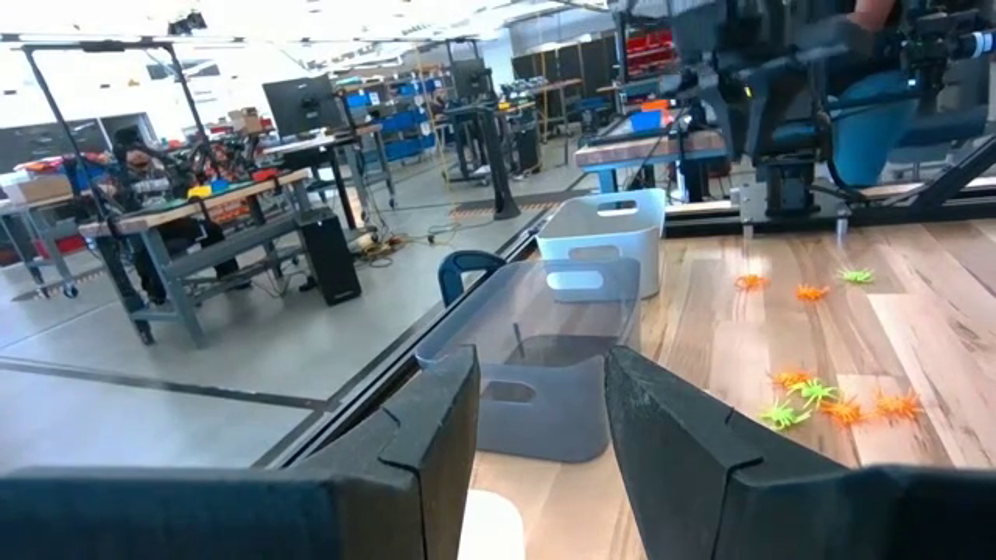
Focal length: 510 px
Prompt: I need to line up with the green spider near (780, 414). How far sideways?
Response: 18.4cm to the right, approximately.

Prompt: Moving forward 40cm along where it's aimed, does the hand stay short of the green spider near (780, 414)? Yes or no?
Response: No.

